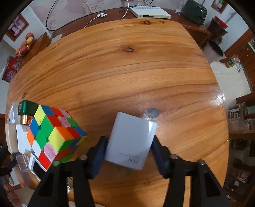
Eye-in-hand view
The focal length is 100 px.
**Question:** I'm wondering whether the white charger block at (130, 140) is less wide than 70 mm.
**Answer:** Yes.

**Question:** What's the z-distance of the table at (127, 71) from the camera, in millimeters? Roughly is fine.
**Answer:** 135 mm.

**Question:** Distance of the white charger block at (130, 140) relative to the table at (127, 71), in millimeters? Roughly is fine.
**Answer:** 96 mm.

